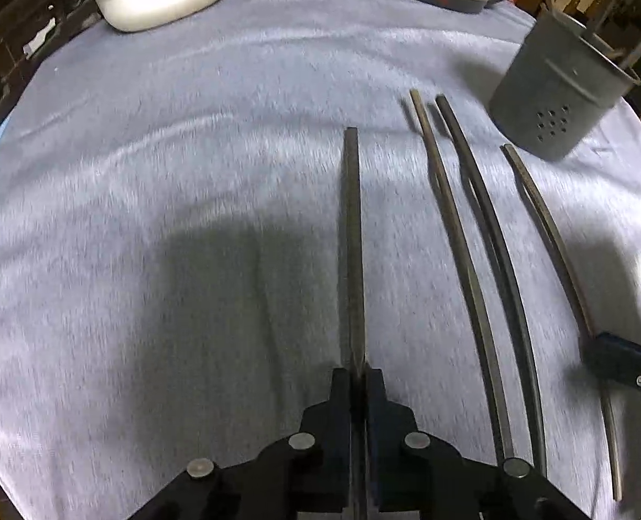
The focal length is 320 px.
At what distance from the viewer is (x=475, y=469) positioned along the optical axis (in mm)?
61

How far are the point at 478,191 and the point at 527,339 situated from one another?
85 mm

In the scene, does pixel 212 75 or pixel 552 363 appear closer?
pixel 552 363

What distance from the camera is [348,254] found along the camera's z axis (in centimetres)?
14.5

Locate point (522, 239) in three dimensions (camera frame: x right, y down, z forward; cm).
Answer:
(11.3, -1.5, 15.6)

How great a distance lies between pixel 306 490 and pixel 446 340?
3.74 inches

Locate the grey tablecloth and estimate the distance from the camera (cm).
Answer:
(169, 188), 15.5 cm

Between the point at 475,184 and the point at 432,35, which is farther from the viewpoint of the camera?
the point at 432,35

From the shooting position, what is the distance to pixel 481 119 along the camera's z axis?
19.5cm

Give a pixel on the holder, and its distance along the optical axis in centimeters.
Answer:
(559,89), 13.5 centimeters

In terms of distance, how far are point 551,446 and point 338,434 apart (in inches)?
4.86

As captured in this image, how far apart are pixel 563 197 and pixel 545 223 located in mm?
39

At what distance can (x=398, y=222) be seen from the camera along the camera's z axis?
0.154m

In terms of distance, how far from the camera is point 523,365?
12.6 centimetres

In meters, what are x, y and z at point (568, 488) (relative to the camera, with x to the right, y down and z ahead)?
(0.130, 0.119, 0.099)

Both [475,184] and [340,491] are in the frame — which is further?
[475,184]

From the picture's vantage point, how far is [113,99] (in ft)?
0.627

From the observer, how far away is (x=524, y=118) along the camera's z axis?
0.170 meters

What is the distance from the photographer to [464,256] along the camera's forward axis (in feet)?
0.478
